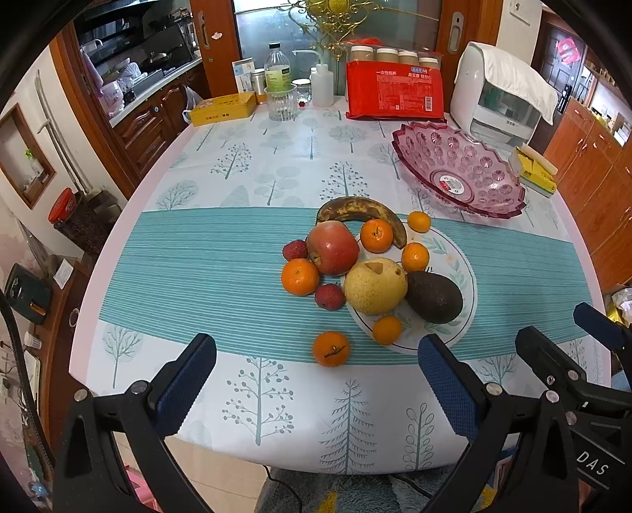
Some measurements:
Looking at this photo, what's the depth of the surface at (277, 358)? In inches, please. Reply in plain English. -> The range from the camera to the surface at (277, 358) is 10.5 in.
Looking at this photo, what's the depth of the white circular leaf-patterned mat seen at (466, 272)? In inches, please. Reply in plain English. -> The range from the camera to the white circular leaf-patterned mat seen at (466, 272) is 12.3 in.
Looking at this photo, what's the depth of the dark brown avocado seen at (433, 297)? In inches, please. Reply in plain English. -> The range from the camera to the dark brown avocado seen at (433, 297) is 9.8 in.
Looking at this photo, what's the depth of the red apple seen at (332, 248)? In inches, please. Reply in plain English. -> The range from the camera to the red apple seen at (332, 248) is 10.8 in.
